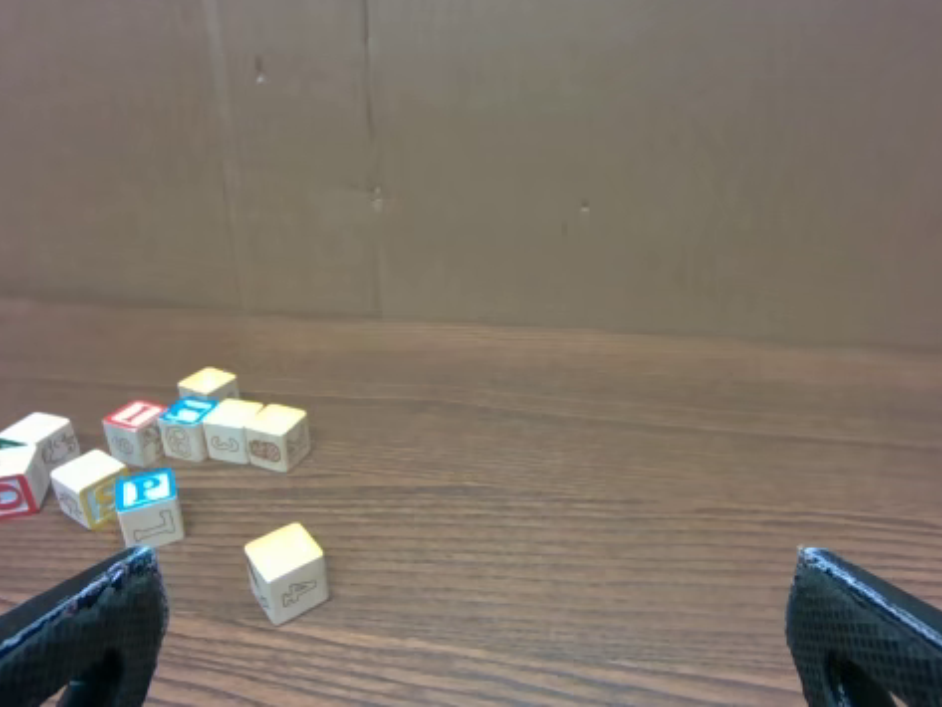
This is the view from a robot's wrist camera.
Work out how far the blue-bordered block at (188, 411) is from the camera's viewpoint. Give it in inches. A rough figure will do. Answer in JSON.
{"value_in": 17}
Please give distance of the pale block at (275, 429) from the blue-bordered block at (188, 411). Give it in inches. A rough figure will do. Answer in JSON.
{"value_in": 3}
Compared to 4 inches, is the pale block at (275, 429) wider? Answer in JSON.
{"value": false}
